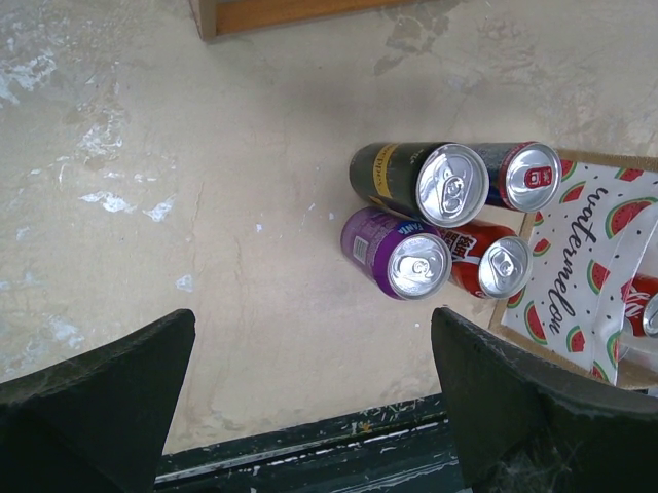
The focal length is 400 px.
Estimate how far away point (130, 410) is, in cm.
10.3
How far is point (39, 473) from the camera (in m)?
0.07
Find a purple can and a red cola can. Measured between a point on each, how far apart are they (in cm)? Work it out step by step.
Purple can: pixel (401, 254), depth ≈ 30.1 cm
Red cola can: pixel (491, 259), depth ≈ 32.3 cm
Difference across the image ≈ 7.7 cm
Depth difference = 32.3 − 30.1 = 2.2 cm
Straight-line distance = √(difference across the image² + depth difference²) = √(7.7² + 2.2²) = 8.0 cm
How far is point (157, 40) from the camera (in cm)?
31.9
